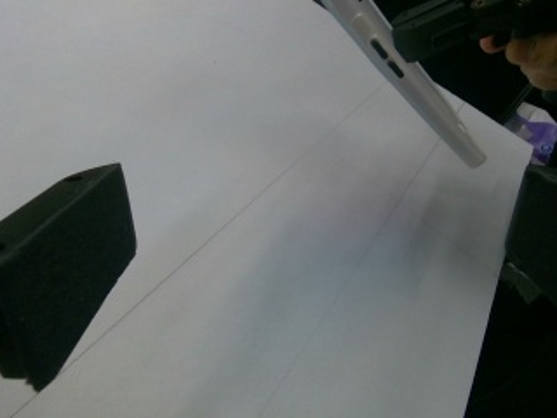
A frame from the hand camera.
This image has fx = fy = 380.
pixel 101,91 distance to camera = 12.2 in.
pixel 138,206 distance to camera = 10.2 in.
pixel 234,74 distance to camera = 14.8 in.
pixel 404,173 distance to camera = 14.4 in.
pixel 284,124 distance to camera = 13.9 in.
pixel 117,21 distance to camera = 14.5 in.
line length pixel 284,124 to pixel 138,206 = 6.2 in.
